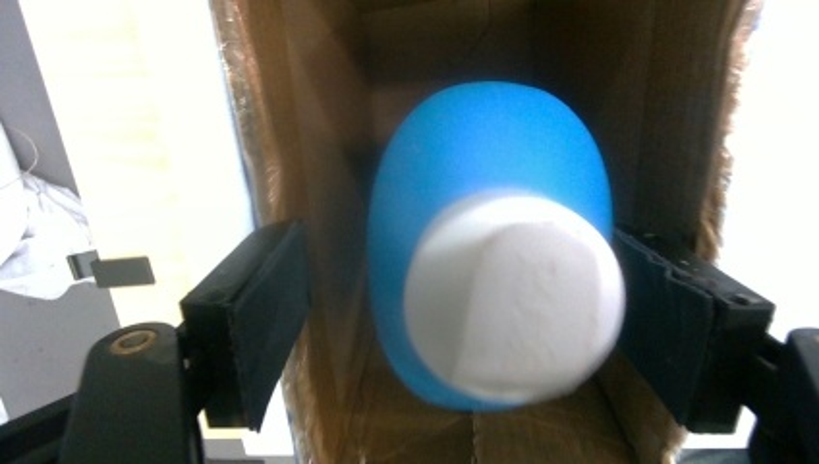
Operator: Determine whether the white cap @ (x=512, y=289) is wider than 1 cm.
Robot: yes
